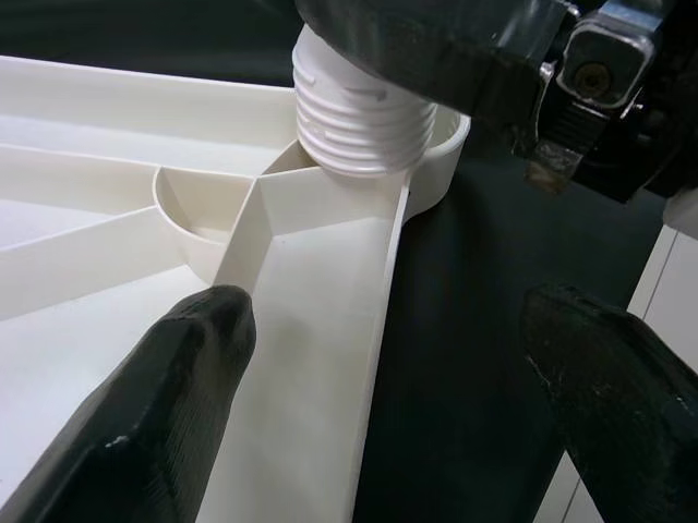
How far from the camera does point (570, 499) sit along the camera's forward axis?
134mm

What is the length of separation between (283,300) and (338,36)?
10.6 cm

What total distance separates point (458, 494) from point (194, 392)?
0.109m

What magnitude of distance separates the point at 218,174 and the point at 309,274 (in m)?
0.051

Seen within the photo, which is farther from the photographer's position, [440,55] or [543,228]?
[543,228]

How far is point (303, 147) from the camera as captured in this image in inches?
6.45

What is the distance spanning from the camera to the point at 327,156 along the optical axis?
15.4cm

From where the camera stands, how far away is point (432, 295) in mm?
187

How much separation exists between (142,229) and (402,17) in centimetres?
12.4

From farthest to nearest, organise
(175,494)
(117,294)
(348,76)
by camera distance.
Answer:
(117,294) → (348,76) → (175,494)

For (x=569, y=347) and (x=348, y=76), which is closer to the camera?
(x=569, y=347)

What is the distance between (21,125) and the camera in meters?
0.241

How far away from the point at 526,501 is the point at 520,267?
93mm

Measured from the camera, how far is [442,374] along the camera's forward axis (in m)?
0.166

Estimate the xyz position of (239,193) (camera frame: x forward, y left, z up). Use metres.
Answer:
(0.172, 0.044, 0.027)

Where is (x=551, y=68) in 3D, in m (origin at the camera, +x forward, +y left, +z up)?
(0.070, -0.031, 0.031)

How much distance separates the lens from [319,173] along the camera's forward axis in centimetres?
16.8

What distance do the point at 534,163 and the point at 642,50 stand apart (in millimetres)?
26

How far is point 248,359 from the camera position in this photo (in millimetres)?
101

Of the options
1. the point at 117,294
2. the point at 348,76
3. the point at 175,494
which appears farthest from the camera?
the point at 117,294

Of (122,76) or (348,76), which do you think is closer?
(348,76)

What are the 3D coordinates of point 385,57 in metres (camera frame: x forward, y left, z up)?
(0.079, -0.006, 0.036)

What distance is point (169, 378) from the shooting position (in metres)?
0.062
